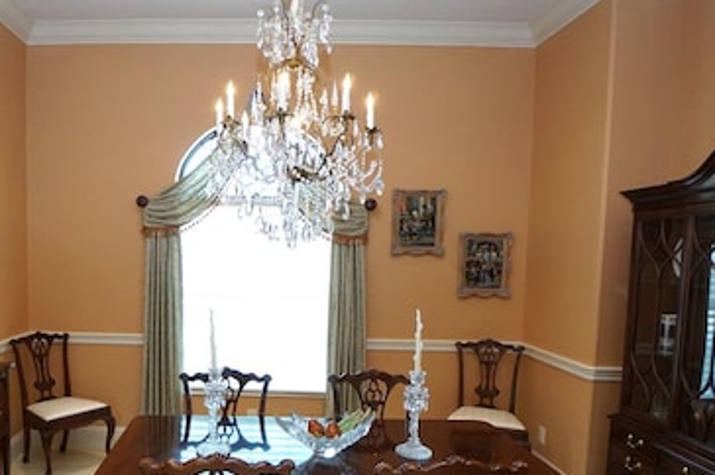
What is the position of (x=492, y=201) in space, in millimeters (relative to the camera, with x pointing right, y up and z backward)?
(1004, 249, -4491)

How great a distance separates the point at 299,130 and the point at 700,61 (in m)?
2.59

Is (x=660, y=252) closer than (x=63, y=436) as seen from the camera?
Yes

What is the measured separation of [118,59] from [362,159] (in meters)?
2.08

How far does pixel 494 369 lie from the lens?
4.28 metres

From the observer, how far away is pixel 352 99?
428cm

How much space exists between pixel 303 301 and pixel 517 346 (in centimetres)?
170

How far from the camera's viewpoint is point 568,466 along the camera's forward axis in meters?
3.68

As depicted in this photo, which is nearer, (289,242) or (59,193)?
(289,242)

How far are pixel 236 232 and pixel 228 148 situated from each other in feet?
6.36

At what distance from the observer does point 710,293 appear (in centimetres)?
282

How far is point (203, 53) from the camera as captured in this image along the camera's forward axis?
13.7ft

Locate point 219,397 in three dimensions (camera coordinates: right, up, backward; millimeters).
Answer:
(-622, -716, -2200)

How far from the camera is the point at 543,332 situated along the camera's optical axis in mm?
4157

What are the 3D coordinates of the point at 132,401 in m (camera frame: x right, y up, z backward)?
(-1.86, -1.36, -3.95)

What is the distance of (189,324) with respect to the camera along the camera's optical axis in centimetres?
411

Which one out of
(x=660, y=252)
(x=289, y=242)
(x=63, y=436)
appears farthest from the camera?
(x=63, y=436)

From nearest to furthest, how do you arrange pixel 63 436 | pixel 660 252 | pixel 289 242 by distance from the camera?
pixel 289 242 → pixel 660 252 → pixel 63 436

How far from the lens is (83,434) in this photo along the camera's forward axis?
385 centimetres

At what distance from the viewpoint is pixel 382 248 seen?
14.2 ft

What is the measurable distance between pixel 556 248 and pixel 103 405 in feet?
11.6

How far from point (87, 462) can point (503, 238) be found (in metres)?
3.70

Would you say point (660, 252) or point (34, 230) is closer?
point (660, 252)
